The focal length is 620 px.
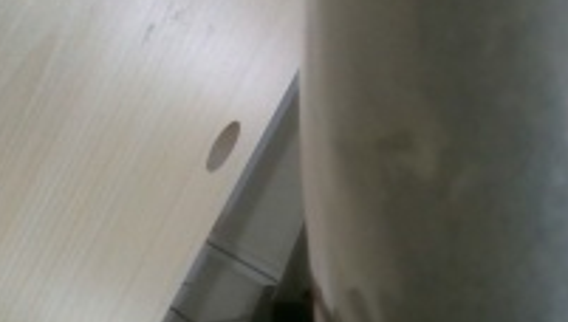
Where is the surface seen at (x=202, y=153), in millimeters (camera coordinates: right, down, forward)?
(-55, -4, 453)

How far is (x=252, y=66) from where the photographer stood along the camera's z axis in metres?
0.453

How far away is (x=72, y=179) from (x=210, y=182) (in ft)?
0.532

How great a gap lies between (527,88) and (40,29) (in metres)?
0.254

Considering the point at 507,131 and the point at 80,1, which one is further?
the point at 80,1

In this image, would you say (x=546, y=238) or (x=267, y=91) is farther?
(x=267, y=91)

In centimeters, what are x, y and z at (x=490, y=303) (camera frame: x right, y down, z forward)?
(1.9, 1.3, 5.3)

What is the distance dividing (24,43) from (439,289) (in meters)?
0.249

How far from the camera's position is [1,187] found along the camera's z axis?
298 millimetres

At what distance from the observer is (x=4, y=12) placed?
10.04 inches

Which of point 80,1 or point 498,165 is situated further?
point 80,1

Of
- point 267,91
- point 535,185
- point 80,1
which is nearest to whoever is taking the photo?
point 535,185

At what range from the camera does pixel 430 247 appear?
0.055 meters

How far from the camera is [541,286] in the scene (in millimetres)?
52

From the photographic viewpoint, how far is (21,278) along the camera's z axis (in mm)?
342

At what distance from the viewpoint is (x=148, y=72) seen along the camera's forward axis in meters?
0.347

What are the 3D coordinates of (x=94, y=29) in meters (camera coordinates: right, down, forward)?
(-0.081, -0.057, 0.298)

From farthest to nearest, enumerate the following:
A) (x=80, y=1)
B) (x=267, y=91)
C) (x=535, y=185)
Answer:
(x=267, y=91), (x=80, y=1), (x=535, y=185)

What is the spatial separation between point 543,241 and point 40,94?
27.1cm

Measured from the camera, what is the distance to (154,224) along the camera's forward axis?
44.6cm

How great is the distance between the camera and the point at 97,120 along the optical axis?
0.331 metres

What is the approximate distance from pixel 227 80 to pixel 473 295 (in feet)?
1.268
